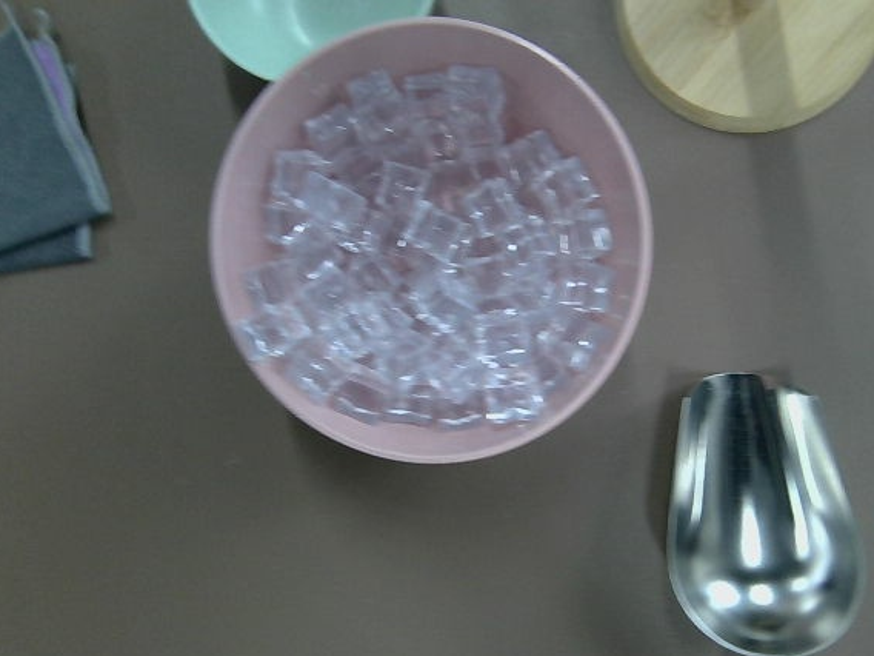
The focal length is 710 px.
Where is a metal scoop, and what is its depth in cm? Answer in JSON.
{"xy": [763, 547], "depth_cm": 37.3}
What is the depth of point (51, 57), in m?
0.420
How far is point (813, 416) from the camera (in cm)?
38.5
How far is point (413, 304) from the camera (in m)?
0.339
